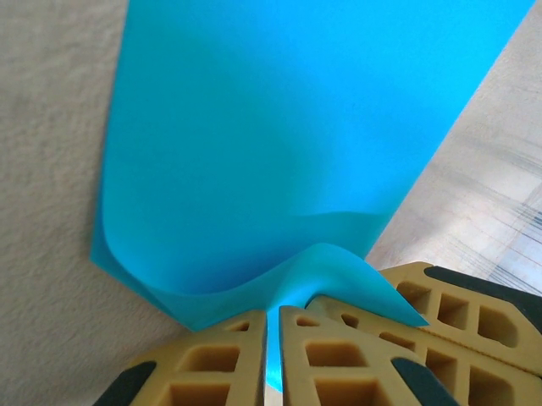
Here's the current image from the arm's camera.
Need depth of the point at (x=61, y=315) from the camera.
5 cm
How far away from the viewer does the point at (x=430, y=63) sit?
8 cm
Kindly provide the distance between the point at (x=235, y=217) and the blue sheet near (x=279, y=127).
2 cm
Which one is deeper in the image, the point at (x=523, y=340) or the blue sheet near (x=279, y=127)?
The point at (x=523, y=340)
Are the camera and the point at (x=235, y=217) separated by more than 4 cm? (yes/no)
Yes
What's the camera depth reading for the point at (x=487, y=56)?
9 cm
